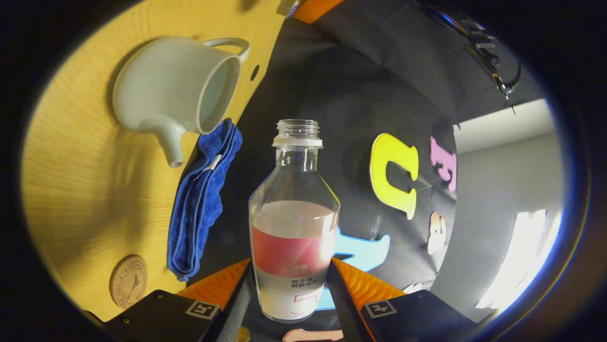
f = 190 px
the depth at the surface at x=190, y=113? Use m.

The depth is 0.087 metres.

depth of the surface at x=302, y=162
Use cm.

Maybe 10.9 centimetres.

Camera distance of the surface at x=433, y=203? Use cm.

I'd say 77.9 centimetres.

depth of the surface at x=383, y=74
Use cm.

Close to 72.9 centimetres.

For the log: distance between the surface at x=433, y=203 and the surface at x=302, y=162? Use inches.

approx 38.8 inches

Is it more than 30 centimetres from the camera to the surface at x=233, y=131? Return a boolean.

True

